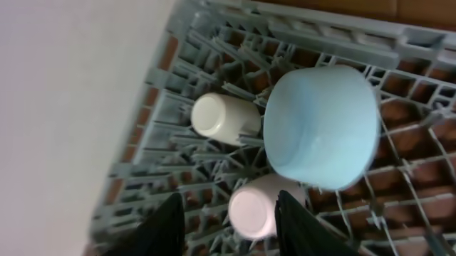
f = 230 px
<question>farther from camera: the white cup at 216,116 or the pink cup at 257,209? Answer in a sentence.</question>
<answer>Checking the white cup at 216,116 against the pink cup at 257,209, the farther from the camera turns out to be the white cup.</answer>
<question>Exceeds 4 cm in width: the light-blue dish at 321,128? Answer yes or no.</question>
<answer>Yes</answer>
